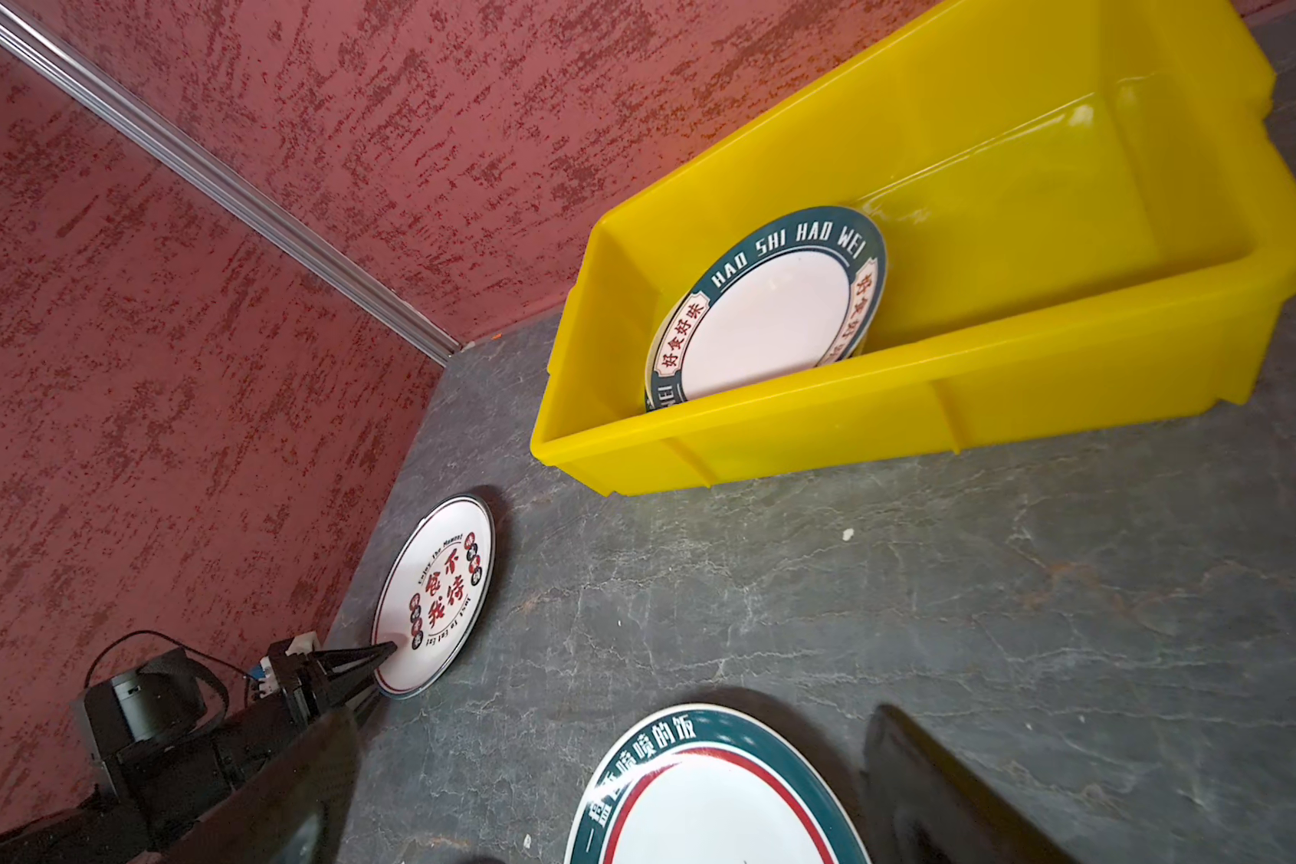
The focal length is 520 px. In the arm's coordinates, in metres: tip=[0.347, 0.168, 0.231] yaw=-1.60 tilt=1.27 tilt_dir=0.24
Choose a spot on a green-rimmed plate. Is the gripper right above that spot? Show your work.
Green-rimmed plate: at (767, 319)
Going straight down, the gripper lands at: (933, 849)
Gap right in the image ≈ 0.012 m, after correcting for the viewing angle (in raw pixels, the point is left of the landing spot)
Gap up in the image ≈ 0.282 m
Image right, in the arm's axes = (cos(yaw), sin(yaw)) = (cos(-1.60), sin(-1.60)) = (-0.029, -1.000)
Image up, in the arm's axes = (-sin(yaw), cos(yaw)) = (1.000, -0.029)
Move = gap right × image right + gap up × image up = 0.012 × (-0.029, -1.000) + 0.282 × (1.000, -0.029) = (0.282, -0.020) m
Goal = tip + move = (0.347, 0.168) + (0.282, -0.020) = (0.629, 0.148) m
Length of the move = √(0.282² + (-0.020)²) = 0.283 m
Lined up (within 0.02 m)? 0.283 ≥ 0.02, so no
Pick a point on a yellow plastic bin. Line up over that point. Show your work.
Yellow plastic bin: at (991, 398)
Going straight down, the gripper lands at: (933, 849)
Gap right in the image ≈ 0.096 m
Gap up in the image ≈ 0.148 m
Image right, in the arm's axes = (cos(yaw), sin(yaw)) = (cos(-1.60), sin(-1.60)) = (-0.029, -1.000)
Image up, in the arm's axes = (-sin(yaw), cos(yaw)) = (1.000, -0.029)
Move = gap right × image right + gap up × image up = 0.096 × (-0.029, -1.000) + 0.148 × (1.000, -0.029) = (0.145, -0.100) m
Goal = tip + move = (0.347, 0.168) + (0.145, -0.100) = (0.492, 0.068) m
Length of the move = √(0.145² + (-0.100)²) = 0.176 m
Lined up before the move (within 0.02 m)? 0.176 ≥ 0.02, so no
